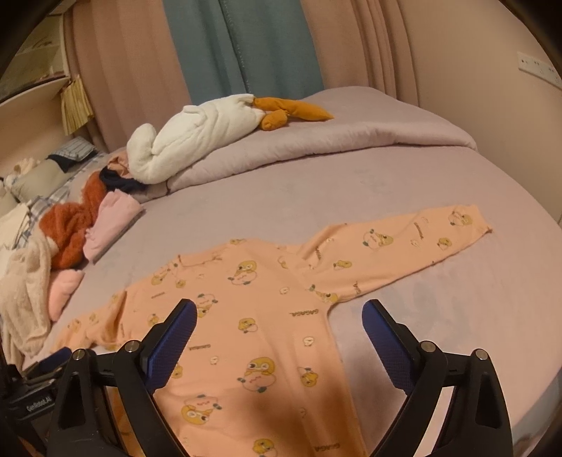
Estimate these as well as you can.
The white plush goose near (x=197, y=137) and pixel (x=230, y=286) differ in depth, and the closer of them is pixel (x=230, y=286).
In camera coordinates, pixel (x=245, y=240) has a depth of 35.2 cm.
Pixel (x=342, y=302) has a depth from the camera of 24.7 cm.
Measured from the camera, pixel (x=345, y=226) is 33.7 cm away.
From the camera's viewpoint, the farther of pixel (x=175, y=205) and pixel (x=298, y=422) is pixel (x=175, y=205).
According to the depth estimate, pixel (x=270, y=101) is 67.0 cm from the camera.
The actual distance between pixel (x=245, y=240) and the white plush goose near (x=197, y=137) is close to 42.2 cm.
